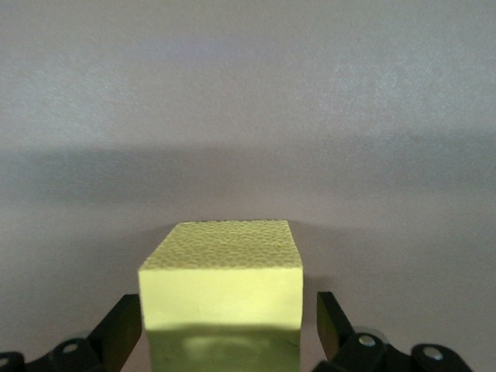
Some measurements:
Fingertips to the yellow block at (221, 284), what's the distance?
6.7 centimeters
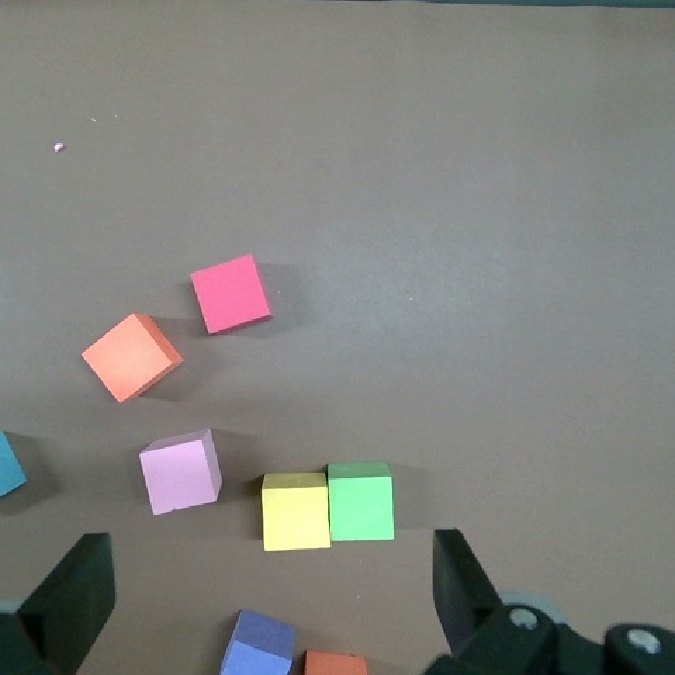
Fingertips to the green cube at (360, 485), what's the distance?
35.7 centimeters
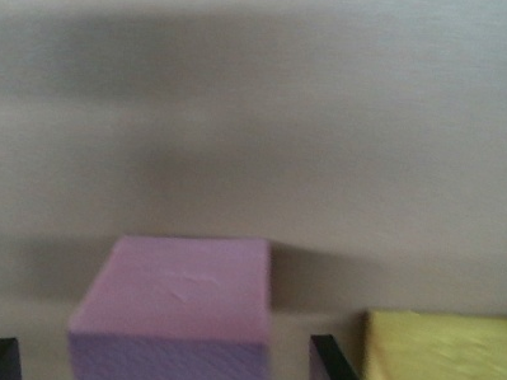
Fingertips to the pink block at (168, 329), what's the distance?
3.3 centimeters
